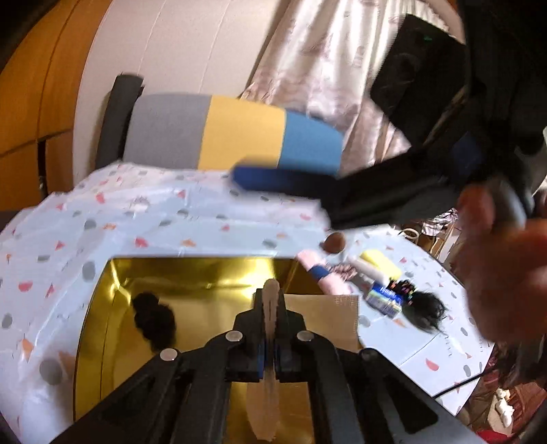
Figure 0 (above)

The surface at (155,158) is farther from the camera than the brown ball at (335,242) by 33.3 centimeters.
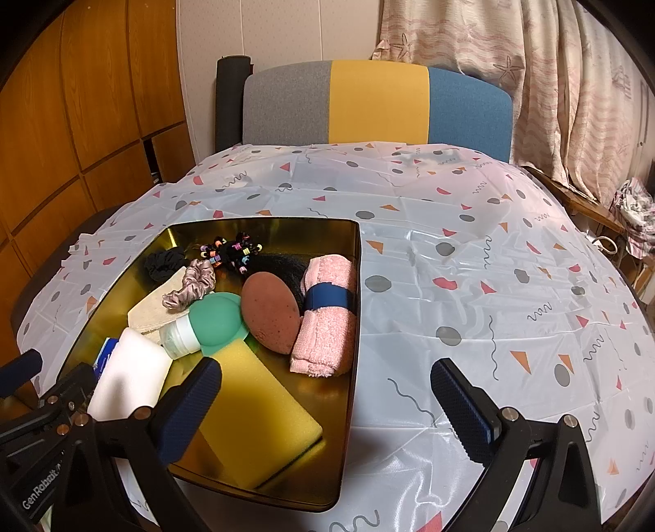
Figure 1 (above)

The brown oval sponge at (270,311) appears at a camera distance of 19.5 centimeters.
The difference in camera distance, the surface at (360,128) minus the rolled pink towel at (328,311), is 61.3 centimeters.
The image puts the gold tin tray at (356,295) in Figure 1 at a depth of 21.1 centimeters.
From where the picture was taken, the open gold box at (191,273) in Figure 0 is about 27.4 centimeters away.
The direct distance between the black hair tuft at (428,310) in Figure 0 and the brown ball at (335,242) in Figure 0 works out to 26.4 centimeters.
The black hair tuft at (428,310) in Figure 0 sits 31.0 centimeters from the camera.
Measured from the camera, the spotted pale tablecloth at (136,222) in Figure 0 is 37.0 centimeters away.
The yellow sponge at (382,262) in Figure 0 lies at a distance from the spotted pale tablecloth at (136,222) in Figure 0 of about 56.0 centimeters.
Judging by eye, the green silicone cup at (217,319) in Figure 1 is 21.1 centimeters from the camera.
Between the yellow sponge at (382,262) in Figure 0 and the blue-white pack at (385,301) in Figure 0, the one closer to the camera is the blue-white pack.
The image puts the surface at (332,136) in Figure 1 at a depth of 85.2 centimeters.
